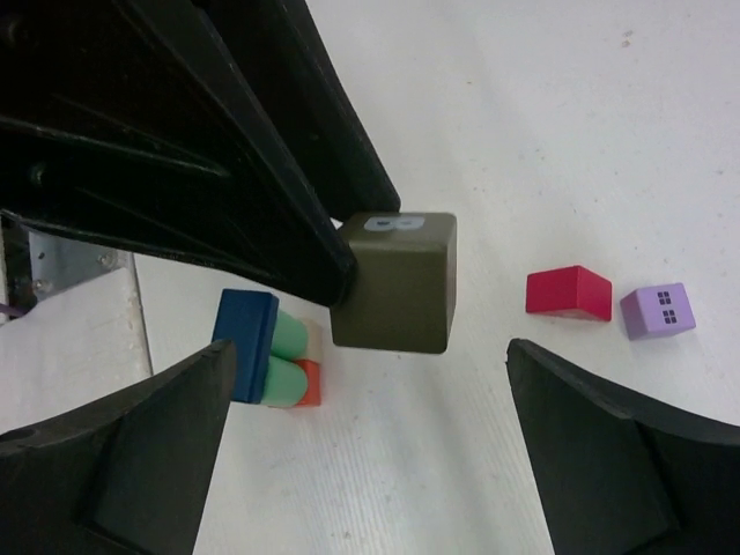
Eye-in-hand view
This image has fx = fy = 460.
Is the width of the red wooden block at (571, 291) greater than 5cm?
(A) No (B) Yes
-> A
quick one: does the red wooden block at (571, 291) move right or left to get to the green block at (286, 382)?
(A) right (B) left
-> B
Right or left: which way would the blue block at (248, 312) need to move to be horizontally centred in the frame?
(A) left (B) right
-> B
